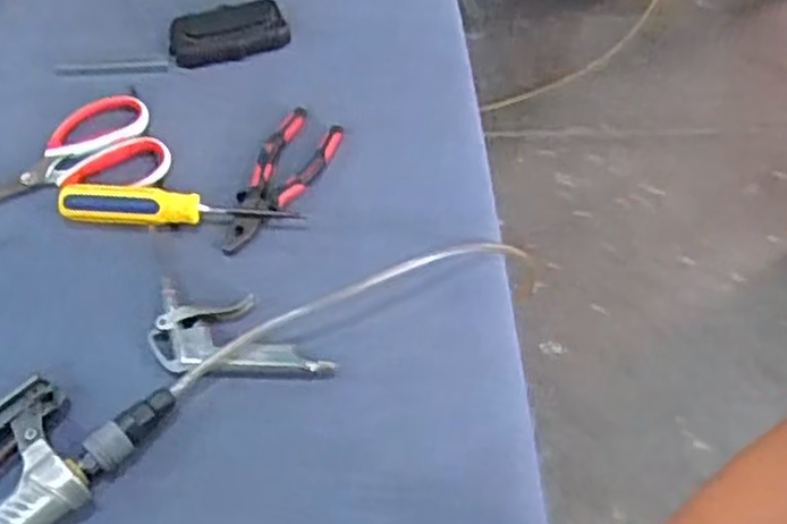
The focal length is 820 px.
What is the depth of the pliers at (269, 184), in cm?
68.8
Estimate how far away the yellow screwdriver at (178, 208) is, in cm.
66.9
